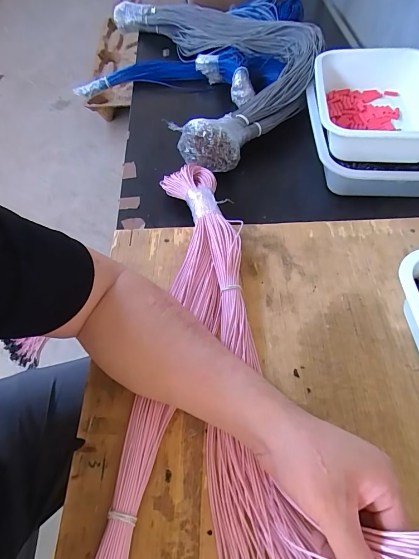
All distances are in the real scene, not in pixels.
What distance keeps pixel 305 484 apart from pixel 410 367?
0.218 meters

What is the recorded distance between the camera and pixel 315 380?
38.8 centimetres

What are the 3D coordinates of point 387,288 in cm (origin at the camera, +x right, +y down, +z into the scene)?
(23.7, 1.1, 44.2)

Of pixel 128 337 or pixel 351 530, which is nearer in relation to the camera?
pixel 351 530

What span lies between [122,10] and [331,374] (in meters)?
1.045

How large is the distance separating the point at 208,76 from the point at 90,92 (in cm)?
29.5

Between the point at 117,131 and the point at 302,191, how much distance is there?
1.150 meters

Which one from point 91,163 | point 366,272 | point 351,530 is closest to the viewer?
point 351,530

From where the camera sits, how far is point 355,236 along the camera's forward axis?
487mm

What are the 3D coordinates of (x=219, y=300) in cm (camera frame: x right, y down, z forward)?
(1.3, 2.7, 43.2)

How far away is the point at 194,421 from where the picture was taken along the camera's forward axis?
1.214 ft

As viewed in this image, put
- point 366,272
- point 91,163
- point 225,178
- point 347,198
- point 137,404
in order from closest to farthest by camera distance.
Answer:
point 137,404, point 366,272, point 347,198, point 225,178, point 91,163

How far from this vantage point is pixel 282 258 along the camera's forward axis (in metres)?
0.472

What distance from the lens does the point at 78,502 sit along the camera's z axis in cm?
34.0

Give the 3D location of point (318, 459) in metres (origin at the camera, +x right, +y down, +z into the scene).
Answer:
(0.082, 0.134, 0.256)

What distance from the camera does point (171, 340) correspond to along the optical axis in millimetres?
329

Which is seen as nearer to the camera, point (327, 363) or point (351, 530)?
point (351, 530)

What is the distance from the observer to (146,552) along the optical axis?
318 millimetres

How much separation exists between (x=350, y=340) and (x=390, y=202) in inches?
12.90

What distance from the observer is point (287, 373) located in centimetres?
39.3

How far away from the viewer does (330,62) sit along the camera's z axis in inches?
25.36

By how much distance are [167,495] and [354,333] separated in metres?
0.274

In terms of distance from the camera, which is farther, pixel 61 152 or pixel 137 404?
pixel 61 152
